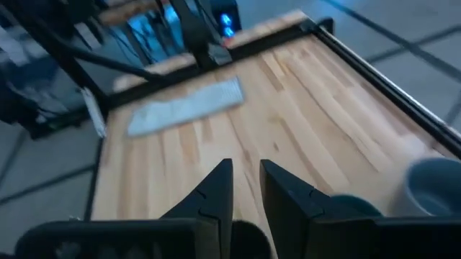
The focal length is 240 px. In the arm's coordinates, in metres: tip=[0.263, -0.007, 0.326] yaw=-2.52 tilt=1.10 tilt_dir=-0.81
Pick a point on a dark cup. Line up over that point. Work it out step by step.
Dark cup: pixel (428, 197)
Where the gripper would land: below the picture
Offset right in the picture ≈ 0.202 m
Offset up in the picture ≈ 0.086 m
Picture right, in the arm's axes = (cos(yaw), sin(yaw)) = (cos(-2.52), sin(-2.52)) = (-0.813, -0.582)
Picture up, in the arm's axes = (-sin(yaw), cos(yaw)) = (0.582, -0.813)
Move = offset right * picture right + offset up * picture up = 0.202 * (-0.813, -0.582) + 0.086 * (0.582, -0.813) = (-0.114, -0.187) m
New position = tip + move = (0.263, -0.007) + (-0.114, -0.187) = (0.149, -0.194) m
Distance to move = sqrt((-0.114)^2 + (-0.187)^2) = 0.219 m
Lined up to begin with (within 0.02 m)? 0.219 >= 0.02, so no
